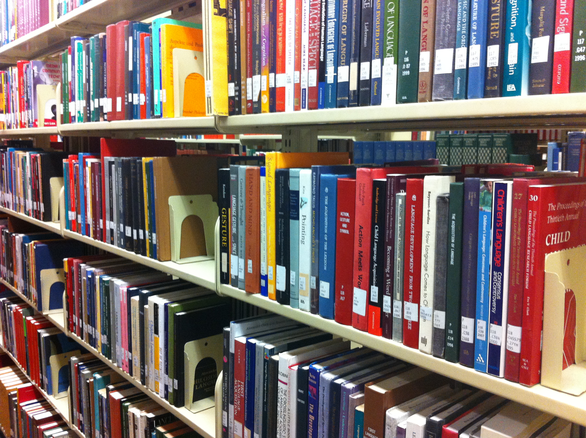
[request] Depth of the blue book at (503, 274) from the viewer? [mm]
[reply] 868mm.
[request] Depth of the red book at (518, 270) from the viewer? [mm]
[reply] 854mm.
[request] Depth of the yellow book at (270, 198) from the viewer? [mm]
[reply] 1167mm.
